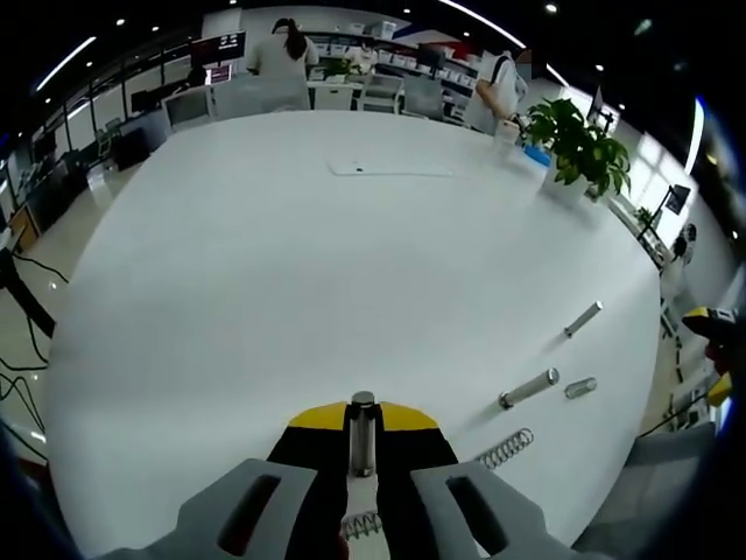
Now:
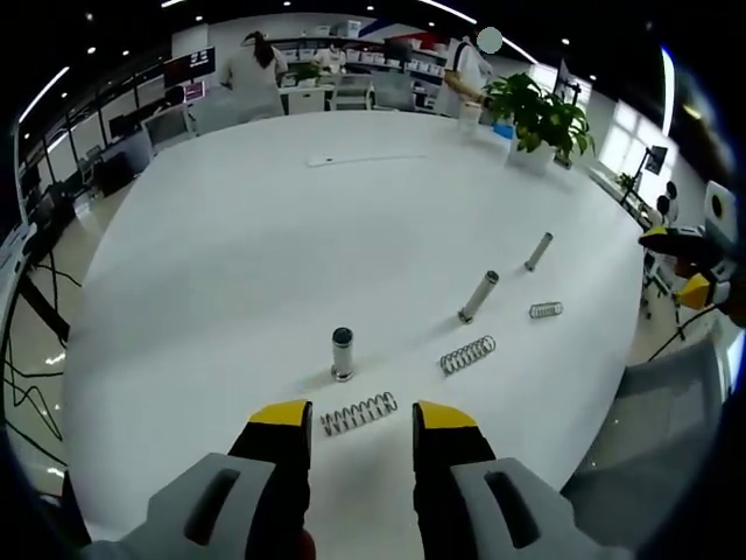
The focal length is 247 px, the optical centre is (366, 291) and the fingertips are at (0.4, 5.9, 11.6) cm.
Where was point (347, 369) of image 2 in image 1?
[366, 465]
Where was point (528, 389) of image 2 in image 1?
[553, 479]
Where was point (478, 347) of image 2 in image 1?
[516, 442]
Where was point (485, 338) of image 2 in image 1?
[523, 432]
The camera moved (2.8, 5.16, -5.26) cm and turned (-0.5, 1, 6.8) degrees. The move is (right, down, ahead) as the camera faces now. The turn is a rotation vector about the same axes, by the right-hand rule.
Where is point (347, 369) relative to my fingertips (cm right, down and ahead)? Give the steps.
Same point in image 1: (366, 465)
Lens distortion: too large to triangulate
Depth ~ 16.4 cm
Right of the camera ~ -1.3 cm
Down from the camera ~ 5.4 cm
From the fingertips = (right, down, depth) - fingertips = (-1.3, 5.4, 16.4) - (0.4, 5.9, 11.6) = (-1.7, -0.5, 4.8) cm
Is that point where the fingertips would close? no
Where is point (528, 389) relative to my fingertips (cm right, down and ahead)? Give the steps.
Same point in image 1: (553, 479)
Lens distortion: too large to triangulate
Depth ~ 17.6 cm
Right of the camera ~ 14.7 cm
Down from the camera ~ 8.9 cm
From the fingertips = (right, down, depth) - fingertips = (14.7, 8.9, 17.6) - (0.4, 5.9, 11.6) = (14.3, 3.0, 6.0) cm
Is that point where the fingertips would close? no
